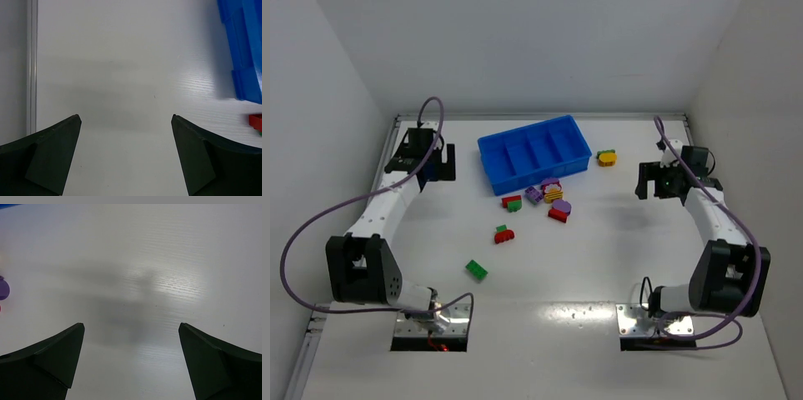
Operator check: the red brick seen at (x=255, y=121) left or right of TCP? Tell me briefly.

Looks like right.

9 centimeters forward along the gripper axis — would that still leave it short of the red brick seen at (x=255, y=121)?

no

